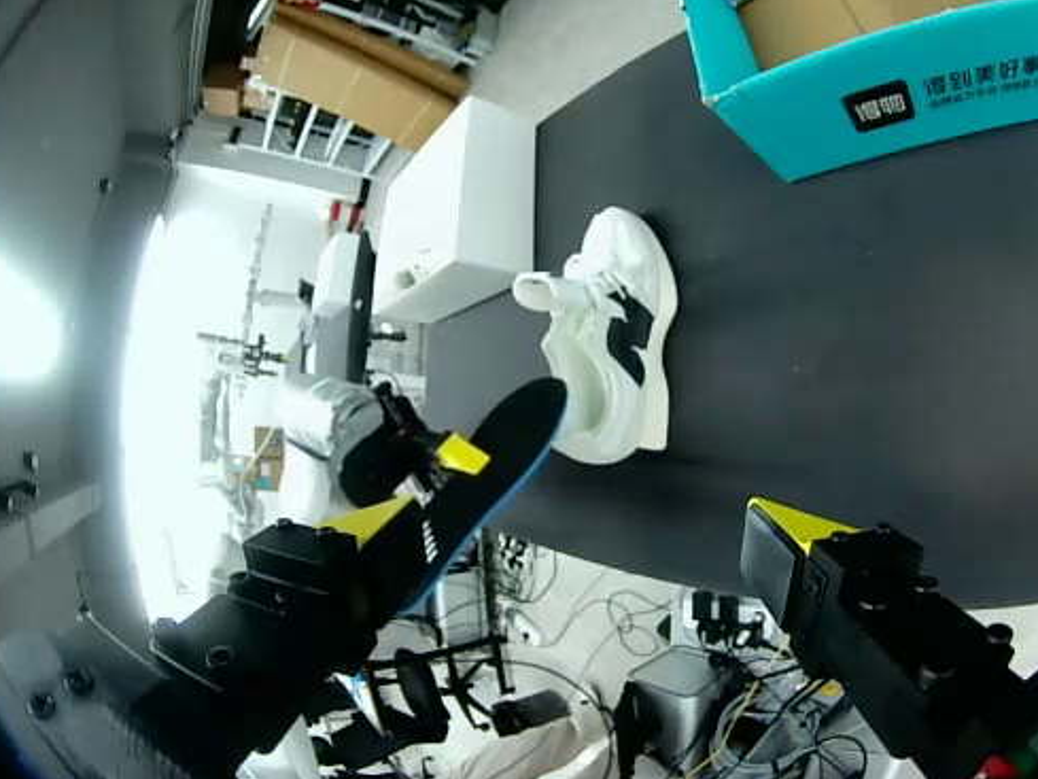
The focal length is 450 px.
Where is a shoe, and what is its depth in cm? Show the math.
Location: (614, 298)
Edge pixels: (545, 353), (672, 319)
Apparent span = sqrt((672 - 545)^2 + (353 - 319)^2) = 131 px
Real span ≈ 14.1 cm
Depth = focal length * real span / apparent span = 450 * 14.1 / 131 = 48.4 cm
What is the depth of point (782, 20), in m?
0.39
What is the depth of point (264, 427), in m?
3.46
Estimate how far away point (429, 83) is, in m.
2.98
